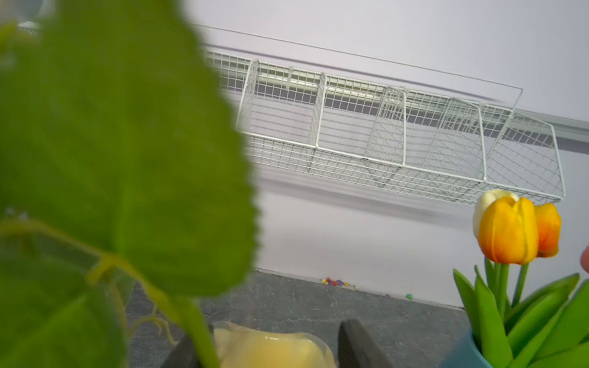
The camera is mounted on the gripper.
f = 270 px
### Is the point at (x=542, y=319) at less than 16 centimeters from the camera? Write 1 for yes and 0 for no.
0

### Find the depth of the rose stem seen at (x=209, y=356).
Around 8.1 centimeters

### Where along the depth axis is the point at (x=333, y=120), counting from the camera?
Around 51.4 centimeters

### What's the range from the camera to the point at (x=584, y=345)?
Around 21.5 centimeters

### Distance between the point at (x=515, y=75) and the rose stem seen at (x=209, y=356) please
Around 60.5 centimeters

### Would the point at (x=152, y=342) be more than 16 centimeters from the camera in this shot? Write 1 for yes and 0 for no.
1

